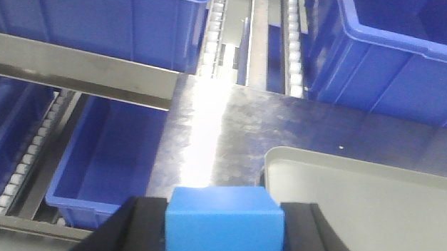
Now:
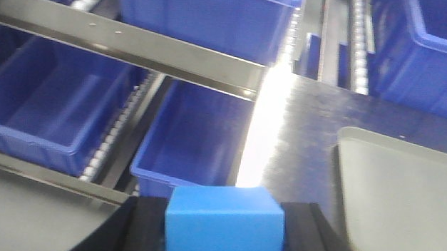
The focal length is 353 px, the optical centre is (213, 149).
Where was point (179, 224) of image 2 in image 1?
moved
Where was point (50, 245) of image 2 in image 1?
out of view
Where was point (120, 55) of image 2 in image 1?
[3, 70]
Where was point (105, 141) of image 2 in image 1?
[22, 165]
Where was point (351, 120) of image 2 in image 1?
[283, 133]
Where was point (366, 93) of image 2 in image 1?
[300, 94]
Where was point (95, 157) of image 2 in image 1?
[12, 182]
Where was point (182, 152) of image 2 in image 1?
[116, 164]
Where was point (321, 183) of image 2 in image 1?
hidden
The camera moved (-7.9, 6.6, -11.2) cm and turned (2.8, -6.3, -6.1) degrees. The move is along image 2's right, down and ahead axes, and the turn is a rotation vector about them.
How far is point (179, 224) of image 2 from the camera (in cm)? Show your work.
Match in image 1: it moved, so can't triangulate
Depth by eye ≈ 9.7 cm
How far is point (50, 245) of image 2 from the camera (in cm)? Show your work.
Match in image 1: out of view, so can't triangulate
Depth by eye ≈ 115.4 cm
